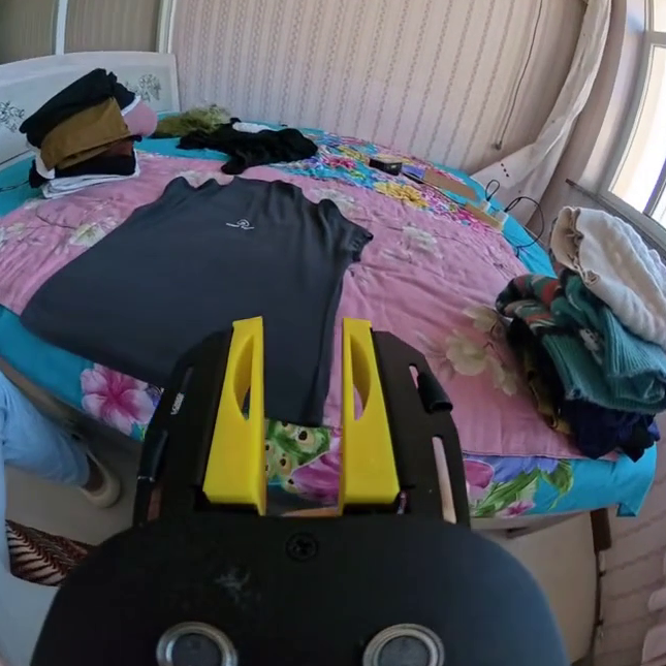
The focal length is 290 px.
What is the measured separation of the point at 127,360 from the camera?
0.291 meters

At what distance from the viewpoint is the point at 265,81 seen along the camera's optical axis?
1.369 meters

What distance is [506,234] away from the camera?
918 millimetres

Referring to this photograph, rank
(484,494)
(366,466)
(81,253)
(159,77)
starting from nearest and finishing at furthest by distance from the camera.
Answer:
(366,466), (484,494), (81,253), (159,77)

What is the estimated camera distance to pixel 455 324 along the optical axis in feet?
1.535

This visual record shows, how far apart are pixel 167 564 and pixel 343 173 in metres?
1.108

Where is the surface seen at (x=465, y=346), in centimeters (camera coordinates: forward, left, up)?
(43.8, -21.1, -2.2)

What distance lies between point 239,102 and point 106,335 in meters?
1.938

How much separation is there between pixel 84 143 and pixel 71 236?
27.0 centimetres

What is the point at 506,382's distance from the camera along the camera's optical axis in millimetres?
398

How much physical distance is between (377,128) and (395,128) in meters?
0.118

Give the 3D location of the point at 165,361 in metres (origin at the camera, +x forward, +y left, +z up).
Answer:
(0.301, 0.194, -0.035)

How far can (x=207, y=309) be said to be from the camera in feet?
1.178

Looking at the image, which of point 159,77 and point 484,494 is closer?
point 484,494

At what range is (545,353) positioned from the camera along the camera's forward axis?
0.334 meters

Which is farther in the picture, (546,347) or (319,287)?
(319,287)

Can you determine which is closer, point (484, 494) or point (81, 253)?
point (484, 494)

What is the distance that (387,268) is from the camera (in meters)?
0.540

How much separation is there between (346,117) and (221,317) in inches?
70.20

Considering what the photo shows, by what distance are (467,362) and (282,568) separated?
42.7 centimetres

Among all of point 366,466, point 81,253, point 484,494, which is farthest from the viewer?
point 81,253

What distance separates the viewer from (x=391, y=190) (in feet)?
3.112

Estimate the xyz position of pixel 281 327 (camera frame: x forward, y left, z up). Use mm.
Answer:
(368, 66, 7)
